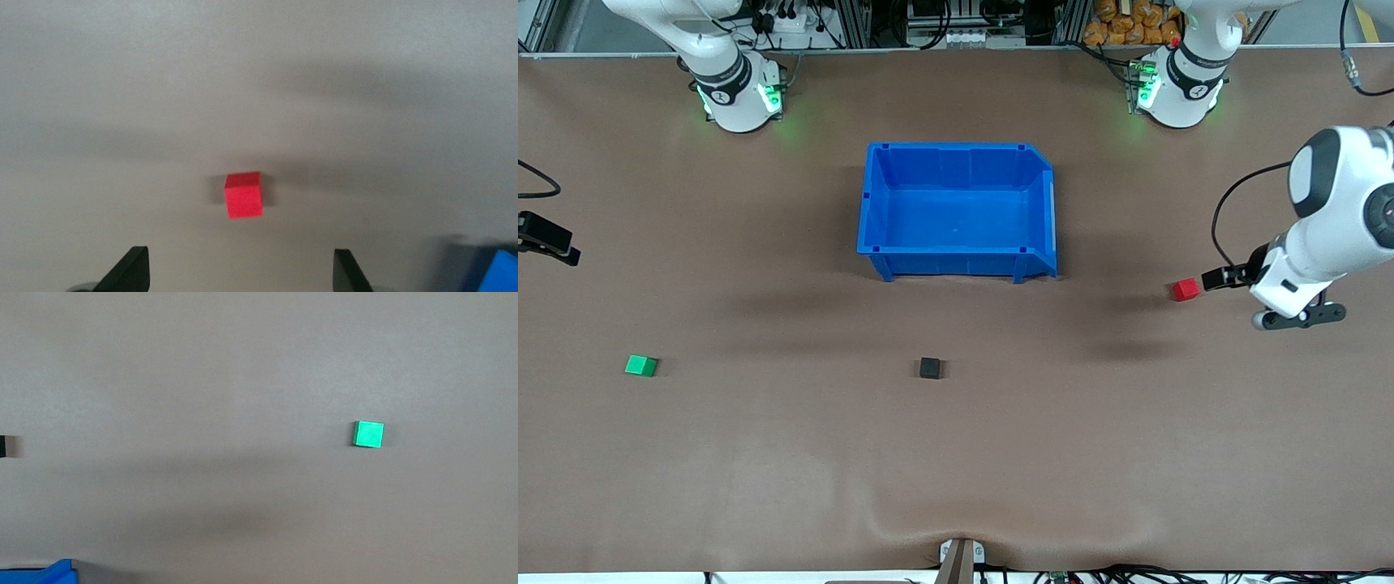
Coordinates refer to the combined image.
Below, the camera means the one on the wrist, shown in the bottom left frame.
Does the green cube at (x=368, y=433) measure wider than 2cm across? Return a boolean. True
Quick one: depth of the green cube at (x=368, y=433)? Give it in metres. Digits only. 0.54
